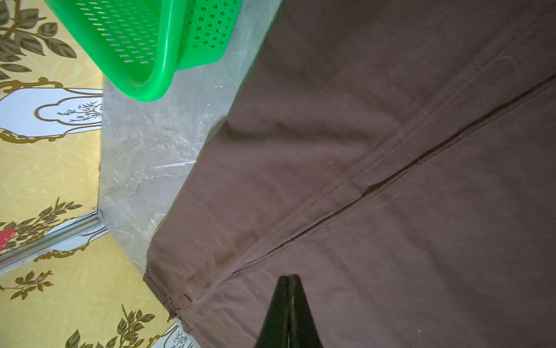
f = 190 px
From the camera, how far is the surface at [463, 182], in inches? 6 inches.
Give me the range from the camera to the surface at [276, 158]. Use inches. The surface at [276, 158] sits about 9 inches away.
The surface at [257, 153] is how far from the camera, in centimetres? Maybe 24 centimetres.
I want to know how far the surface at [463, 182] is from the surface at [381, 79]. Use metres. Around 0.10 metres.
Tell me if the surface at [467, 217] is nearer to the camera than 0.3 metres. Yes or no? yes
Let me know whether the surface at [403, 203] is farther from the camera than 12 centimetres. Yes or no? yes
